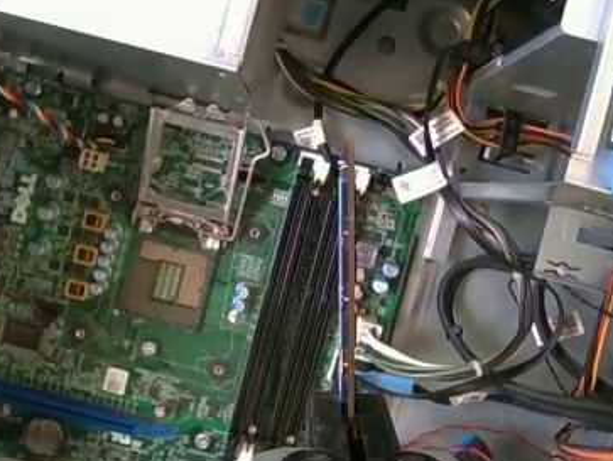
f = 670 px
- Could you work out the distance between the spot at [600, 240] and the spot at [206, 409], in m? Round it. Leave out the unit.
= 0.21
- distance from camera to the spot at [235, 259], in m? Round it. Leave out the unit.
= 0.35
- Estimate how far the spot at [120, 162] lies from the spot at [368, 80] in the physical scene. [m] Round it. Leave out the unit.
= 0.14
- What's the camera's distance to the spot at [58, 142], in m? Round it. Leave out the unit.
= 0.34
